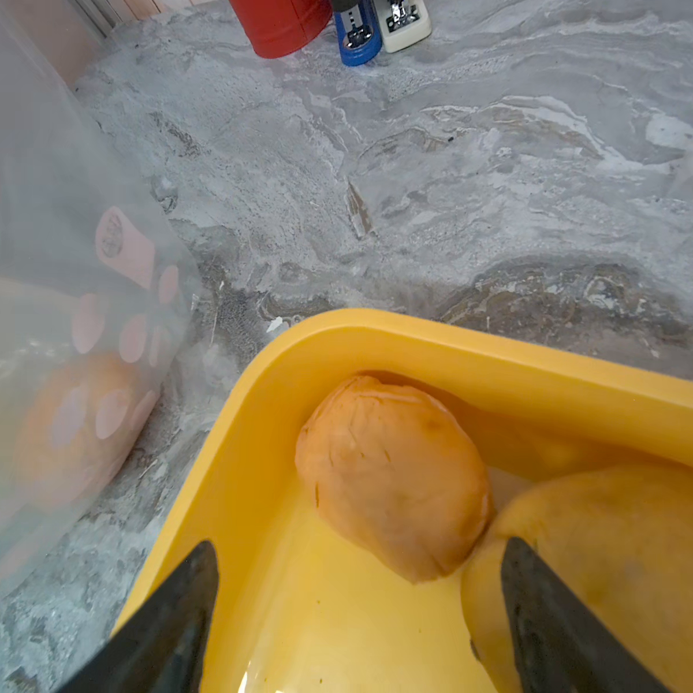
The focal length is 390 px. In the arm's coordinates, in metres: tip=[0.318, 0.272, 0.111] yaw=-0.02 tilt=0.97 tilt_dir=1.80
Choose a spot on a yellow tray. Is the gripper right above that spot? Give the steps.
Yellow tray: pixel (490, 353)
Where the gripper would land: (411, 559)
Error right in the image ≈ 0.037 m
Error up in the image ≈ 0.057 m
Image right, in the arm's axes = (cos(yaw), sin(yaw)) = (cos(-0.02), sin(-0.02)) = (1.000, -0.020)
Image up, in the arm's axes = (-sin(yaw), cos(yaw)) = (0.020, 1.000)
Move = error right × image right + error up × image up = 0.037 × (1.000, -0.020) + 0.057 × (0.020, 1.000) = (0.038, 0.056) m
New position = tip + move = (0.318, 0.272) + (0.038, 0.056) = (0.356, 0.328) m
Distance to move = √(0.038² + 0.056²) = 0.068 m
Lined up (within 0.02 m)? 0.068 ≥ 0.02, so no
